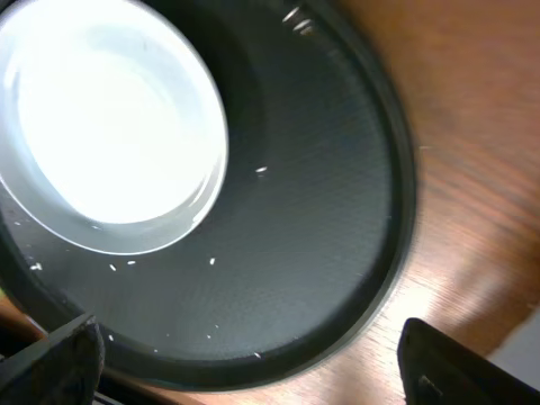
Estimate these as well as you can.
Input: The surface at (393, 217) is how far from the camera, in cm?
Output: 27.1 cm.
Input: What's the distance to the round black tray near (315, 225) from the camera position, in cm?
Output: 28.2 cm.
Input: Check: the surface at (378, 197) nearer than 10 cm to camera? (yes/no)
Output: No.
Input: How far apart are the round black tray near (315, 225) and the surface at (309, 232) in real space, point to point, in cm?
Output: 0.7 cm.
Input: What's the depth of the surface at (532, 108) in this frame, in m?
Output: 0.242 m.
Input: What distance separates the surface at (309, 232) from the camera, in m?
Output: 0.284 m.
